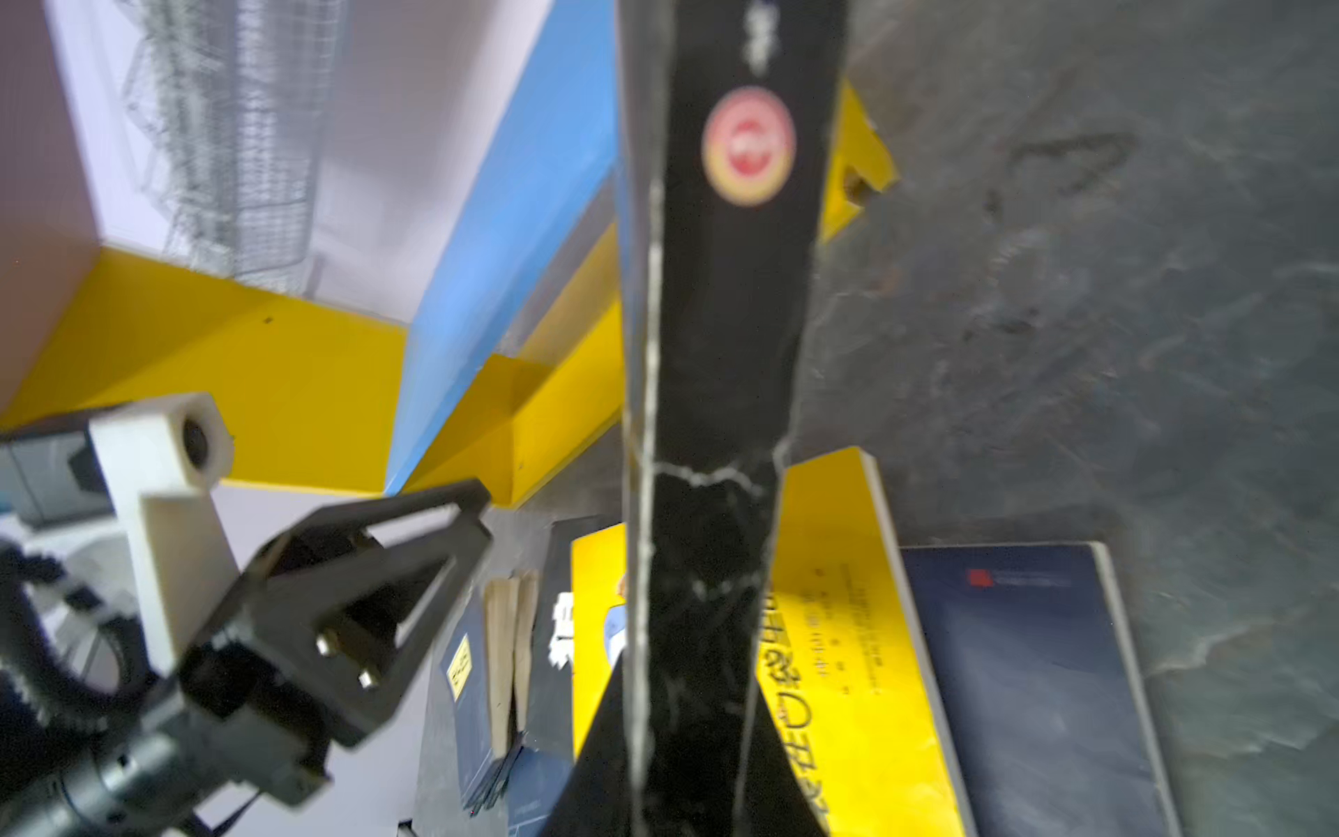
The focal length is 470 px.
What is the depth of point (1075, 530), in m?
0.169
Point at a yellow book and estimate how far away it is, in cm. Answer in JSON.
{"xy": [858, 716], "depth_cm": 18.7}
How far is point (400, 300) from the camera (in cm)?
81.8
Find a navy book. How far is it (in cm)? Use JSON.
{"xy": [1020, 614], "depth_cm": 16.4}
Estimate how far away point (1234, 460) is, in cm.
14.3
